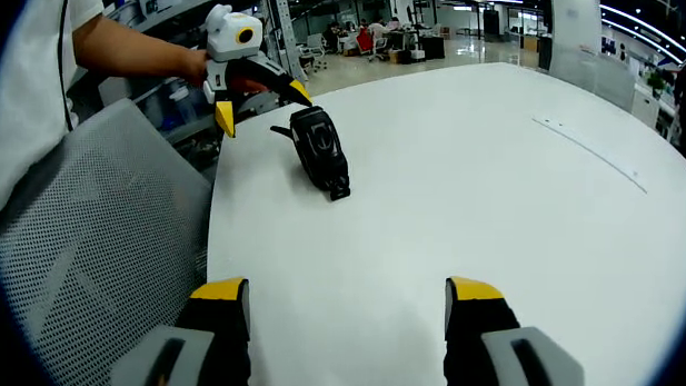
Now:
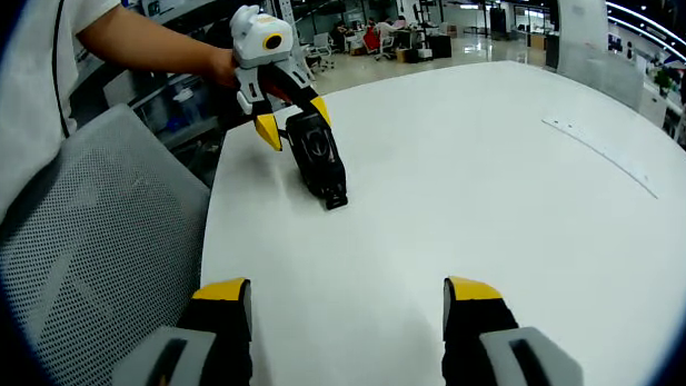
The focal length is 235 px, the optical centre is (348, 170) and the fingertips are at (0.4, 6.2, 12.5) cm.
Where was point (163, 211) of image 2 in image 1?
[166, 205]
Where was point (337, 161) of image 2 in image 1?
[340, 155]
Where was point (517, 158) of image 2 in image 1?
[510, 154]
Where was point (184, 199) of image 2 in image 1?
[186, 193]
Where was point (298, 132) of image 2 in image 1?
[303, 127]
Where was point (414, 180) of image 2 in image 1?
[412, 174]
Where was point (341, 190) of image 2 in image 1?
[344, 182]
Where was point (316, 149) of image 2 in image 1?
[321, 143]
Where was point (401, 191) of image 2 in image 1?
[401, 185]
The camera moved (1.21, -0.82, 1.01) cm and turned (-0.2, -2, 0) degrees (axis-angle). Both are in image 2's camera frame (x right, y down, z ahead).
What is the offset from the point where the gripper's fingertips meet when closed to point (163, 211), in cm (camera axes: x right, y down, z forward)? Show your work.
In image 1: (166, 205)
Lens distortion: too large to triangulate
Depth by eye ≈ 21.3 cm
Right of the camera ≈ -22.0 cm
Down from the camera ≈ 4.9 cm
Offset = (right, down, depth) − fingertips = (-22.0, 4.9, 21.3) − (0.4, 6.2, 12.5) = (-22.4, -1.3, 8.8) cm
Is that point where the fingertips would close? no
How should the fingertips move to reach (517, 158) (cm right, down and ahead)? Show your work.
In image 1: (510, 154)
Lens distortion: too large to triangulate
Depth by eye ≈ 25.2 cm
Right of the camera ≈ 22.2 cm
Down from the camera ≈ -1.6 cm
Offset = (right, down, depth) − fingertips = (22.2, -1.6, 25.2) − (0.4, 6.2, 12.5) = (21.8, -7.8, 12.7) cm
Is that point where the fingertips would close? no
